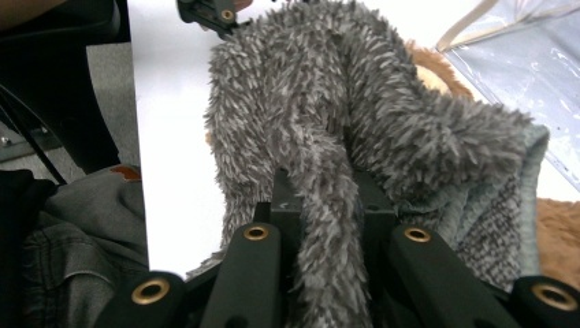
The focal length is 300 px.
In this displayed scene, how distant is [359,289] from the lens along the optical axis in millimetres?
69

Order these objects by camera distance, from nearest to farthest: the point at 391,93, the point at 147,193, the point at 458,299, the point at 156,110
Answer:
the point at 458,299 < the point at 391,93 < the point at 147,193 < the point at 156,110

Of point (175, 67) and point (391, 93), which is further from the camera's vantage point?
point (175, 67)

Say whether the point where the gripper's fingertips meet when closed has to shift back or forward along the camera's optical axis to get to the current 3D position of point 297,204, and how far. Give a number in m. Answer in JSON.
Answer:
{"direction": "back", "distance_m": 0.032}

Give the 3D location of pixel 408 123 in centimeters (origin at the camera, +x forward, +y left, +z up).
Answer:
(9.2, -3.7, 1.3)

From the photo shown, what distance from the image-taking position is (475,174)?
0.089 meters

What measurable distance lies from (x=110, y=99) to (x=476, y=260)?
57.30 inches

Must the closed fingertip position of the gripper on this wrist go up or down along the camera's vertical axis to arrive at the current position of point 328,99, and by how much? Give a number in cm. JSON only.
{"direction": "up", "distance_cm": 2.8}

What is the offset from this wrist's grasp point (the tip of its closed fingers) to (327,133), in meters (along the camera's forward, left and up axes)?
(-0.017, -0.003, 0.016)

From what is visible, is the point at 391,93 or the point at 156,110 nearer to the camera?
the point at 391,93

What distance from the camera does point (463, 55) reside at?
0.966 feet

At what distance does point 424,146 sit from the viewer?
0.294ft

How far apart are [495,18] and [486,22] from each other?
15 mm

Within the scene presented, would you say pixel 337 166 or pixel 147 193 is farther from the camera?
pixel 147 193

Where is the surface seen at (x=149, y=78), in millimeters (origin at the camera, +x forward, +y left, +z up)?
(299, 141, 86)

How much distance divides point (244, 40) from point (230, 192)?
7.1 cm

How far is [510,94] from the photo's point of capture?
0.262 metres

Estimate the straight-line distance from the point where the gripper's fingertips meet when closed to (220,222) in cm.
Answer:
12.2

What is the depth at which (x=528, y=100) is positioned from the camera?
0.257 m

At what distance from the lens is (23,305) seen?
220 millimetres

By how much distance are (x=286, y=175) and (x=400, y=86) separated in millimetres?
49

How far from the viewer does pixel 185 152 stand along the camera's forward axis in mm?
248

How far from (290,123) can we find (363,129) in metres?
0.025

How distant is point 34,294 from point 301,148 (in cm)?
26.7

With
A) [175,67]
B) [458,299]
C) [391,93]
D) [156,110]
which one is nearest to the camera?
[458,299]

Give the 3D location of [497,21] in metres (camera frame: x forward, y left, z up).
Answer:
(0.320, -0.225, 0.155)

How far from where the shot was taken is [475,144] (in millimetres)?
88
